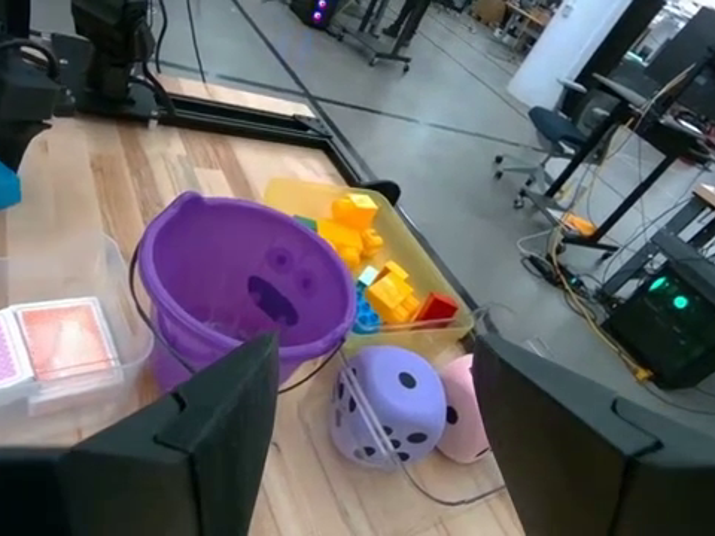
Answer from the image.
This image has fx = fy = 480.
- What is the distance between the camera and point (553,300), in meters?
- About 2.85 m
- Depth estimate for point (157,189), please. Report lengths in meters.
- About 0.59 m
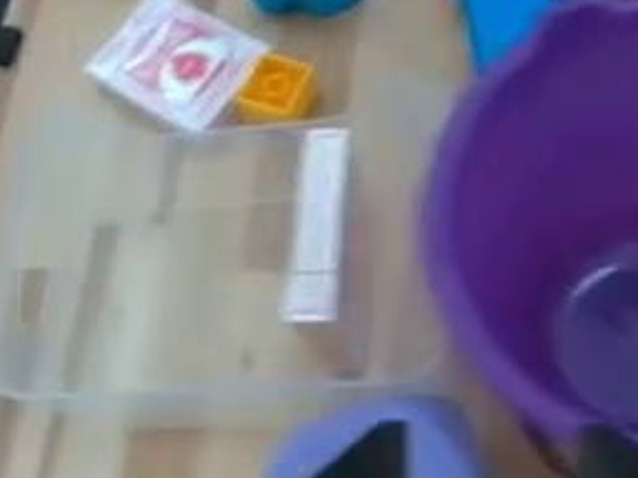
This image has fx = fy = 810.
- What is the distance between the camera and point (193,126), in meters?
- About 0.45 m
- Depth estimate for point (78,228), please. Report lengths in meters.
- About 0.47 m
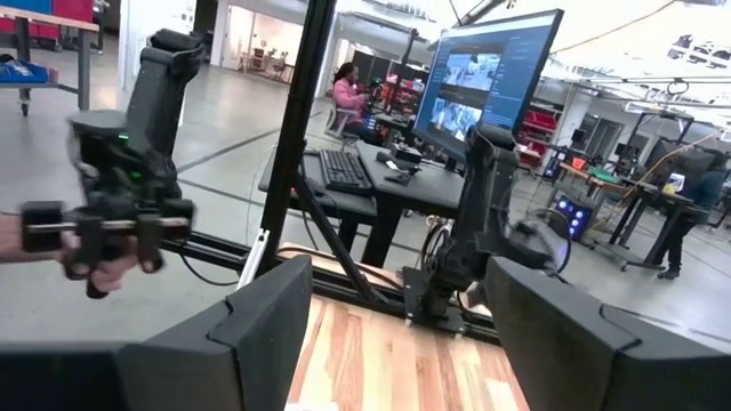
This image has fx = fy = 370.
- What is the distance between the camera and point (659,309), in meters?
- About 3.51 m
- Depth estimate for point (588,47), please. Report lengths in meters.
- About 4.40 m
